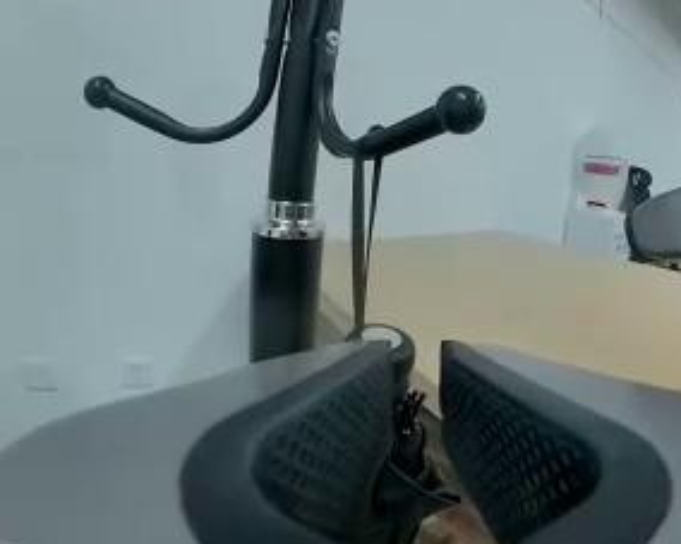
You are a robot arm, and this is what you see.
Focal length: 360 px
the point at (593, 128) or the black coat stand at (298, 113) nearer to camera

The black coat stand at (298, 113)

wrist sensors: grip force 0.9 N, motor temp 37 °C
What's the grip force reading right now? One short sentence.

The grip force is 0.9 N.

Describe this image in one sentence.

A gripper's two open fingers face a black stand with curved, ball-tipped hooks, one holding a dark strap, with a tan surface and a pale wall behind.

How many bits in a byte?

Eight bits

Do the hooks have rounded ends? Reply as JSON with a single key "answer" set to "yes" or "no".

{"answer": "yes"}

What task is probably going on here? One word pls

Hanging

Where along the depth axis is the point at (125, 159), counting from the camera?

Around 88.0 cm

